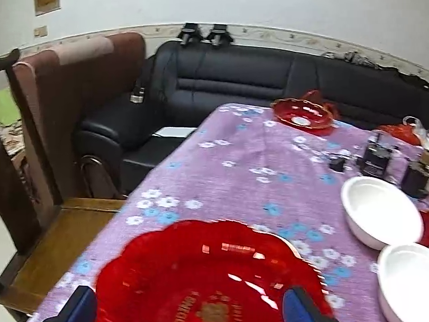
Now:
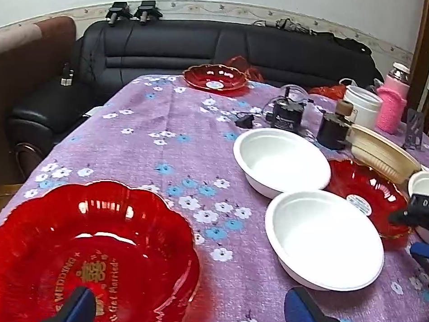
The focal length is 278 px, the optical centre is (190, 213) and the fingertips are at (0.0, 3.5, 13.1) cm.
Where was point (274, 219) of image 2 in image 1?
[385, 272]
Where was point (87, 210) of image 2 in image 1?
[210, 249]
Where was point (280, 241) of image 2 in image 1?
[389, 294]
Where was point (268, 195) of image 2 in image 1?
[371, 245]
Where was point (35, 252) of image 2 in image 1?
[150, 287]
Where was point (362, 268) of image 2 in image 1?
out of view
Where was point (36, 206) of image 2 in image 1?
[154, 239]
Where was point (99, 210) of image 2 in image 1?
[224, 251]
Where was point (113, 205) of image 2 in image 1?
[239, 247]
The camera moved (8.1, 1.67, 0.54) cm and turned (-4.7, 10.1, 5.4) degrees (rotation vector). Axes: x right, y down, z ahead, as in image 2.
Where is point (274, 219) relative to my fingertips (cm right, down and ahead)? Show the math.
In image 1: (385, 272)
Lens distortion: too large to triangulate
Depth by eye ≈ 26.8 cm
Right of the camera ≈ 8.4 cm
Down from the camera ≈ 0.6 cm
From the fingertips = (right, down, depth) − fingertips = (8.4, 0.6, 26.8) − (0.0, 3.5, 13.1) = (8.4, -2.9, 13.7) cm
Between the fingers? no
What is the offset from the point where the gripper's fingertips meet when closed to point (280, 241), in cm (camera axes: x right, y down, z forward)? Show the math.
In image 1: (389, 294)
Lens distortion: too large to triangulate
Depth by eye ≈ 27.9 cm
Right of the camera ≈ 9.3 cm
Down from the camera ≈ 3.0 cm
From the fingertips = (right, down, depth) − fingertips = (9.3, 3.0, 27.9) − (0.0, 3.5, 13.1) = (9.3, -0.5, 14.8) cm
Between the fingers? no
